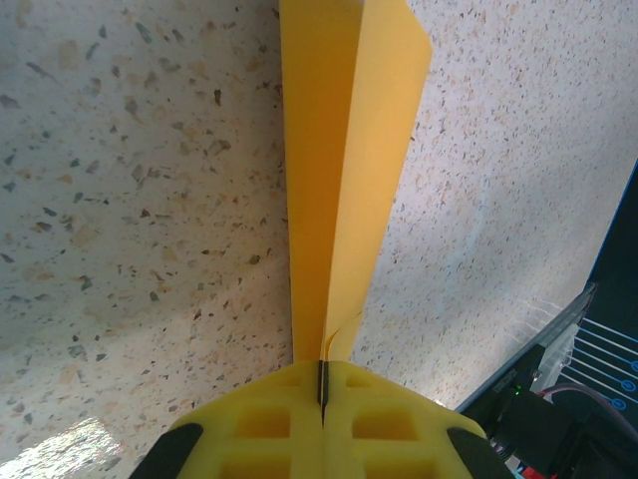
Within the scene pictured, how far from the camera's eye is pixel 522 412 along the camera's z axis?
36.4 cm

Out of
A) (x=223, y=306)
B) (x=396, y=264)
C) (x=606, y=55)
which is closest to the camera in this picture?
(x=223, y=306)

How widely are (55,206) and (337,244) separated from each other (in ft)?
0.233

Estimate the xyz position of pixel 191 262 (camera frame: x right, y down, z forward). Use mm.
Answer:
(-34, 6, 105)

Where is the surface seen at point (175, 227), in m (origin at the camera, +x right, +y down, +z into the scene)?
(-0.036, -0.003, 0.098)

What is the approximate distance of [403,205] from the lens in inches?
6.42

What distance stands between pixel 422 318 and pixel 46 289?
0.179m

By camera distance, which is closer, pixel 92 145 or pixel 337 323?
pixel 92 145

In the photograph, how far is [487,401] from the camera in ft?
1.201

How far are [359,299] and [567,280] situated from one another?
402mm

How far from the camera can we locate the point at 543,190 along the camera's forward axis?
0.277 metres

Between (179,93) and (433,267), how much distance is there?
15.5 centimetres

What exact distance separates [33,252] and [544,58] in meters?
0.239

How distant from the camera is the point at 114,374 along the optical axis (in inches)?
3.96

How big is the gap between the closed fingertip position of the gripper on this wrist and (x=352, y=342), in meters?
0.075

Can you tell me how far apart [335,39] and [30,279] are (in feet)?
0.286

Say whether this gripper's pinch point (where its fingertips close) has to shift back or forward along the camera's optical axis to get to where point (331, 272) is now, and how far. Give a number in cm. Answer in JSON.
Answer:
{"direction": "forward", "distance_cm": 2.3}

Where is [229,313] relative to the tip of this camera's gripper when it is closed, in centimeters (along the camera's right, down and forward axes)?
(-2.9, -1.1, 2.7)

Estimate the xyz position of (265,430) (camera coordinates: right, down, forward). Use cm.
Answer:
(-1.0, 3.6, 7.2)

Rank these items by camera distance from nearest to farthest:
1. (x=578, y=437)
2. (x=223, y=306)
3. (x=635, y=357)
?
(x=223, y=306) → (x=578, y=437) → (x=635, y=357)

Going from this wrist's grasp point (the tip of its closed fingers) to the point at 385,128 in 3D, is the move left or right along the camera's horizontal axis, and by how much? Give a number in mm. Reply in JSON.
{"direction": "right", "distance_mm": 20}

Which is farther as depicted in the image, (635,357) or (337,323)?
(635,357)

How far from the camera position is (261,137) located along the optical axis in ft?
0.346

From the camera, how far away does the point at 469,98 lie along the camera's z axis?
0.168 metres

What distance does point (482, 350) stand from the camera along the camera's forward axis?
0.317m

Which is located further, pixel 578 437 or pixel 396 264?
pixel 578 437

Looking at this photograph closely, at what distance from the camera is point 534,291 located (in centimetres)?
36.1
